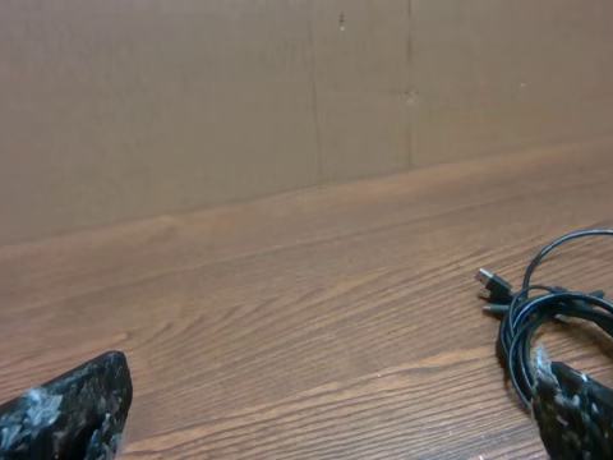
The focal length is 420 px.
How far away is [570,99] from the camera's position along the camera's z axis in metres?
0.669

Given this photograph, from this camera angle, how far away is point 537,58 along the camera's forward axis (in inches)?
24.67

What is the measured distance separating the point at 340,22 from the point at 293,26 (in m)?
0.064

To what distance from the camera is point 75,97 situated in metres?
0.524

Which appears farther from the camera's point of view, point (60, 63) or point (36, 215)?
point (36, 215)

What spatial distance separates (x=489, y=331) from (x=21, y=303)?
1.540 feet

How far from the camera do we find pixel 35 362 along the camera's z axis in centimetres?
37.4

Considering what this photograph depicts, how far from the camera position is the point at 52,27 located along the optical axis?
487 millimetres

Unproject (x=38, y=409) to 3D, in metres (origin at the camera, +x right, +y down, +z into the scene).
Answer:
(-0.044, 0.029, 0.071)

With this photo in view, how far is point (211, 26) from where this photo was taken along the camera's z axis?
519mm

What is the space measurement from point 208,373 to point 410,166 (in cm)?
46.1

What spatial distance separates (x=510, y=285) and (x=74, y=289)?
1.461ft

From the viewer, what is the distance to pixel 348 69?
0.576 meters

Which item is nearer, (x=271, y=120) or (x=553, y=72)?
(x=271, y=120)

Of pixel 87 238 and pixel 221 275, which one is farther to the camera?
pixel 87 238

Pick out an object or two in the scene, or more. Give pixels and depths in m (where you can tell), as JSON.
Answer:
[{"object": "brown cardboard wall", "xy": [312, 101], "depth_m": 0.585}, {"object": "cables", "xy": [593, 336]}]

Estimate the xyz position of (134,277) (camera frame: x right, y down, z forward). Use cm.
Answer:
(-19.0, 5.3, 47.5)

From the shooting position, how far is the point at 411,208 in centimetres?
54.0
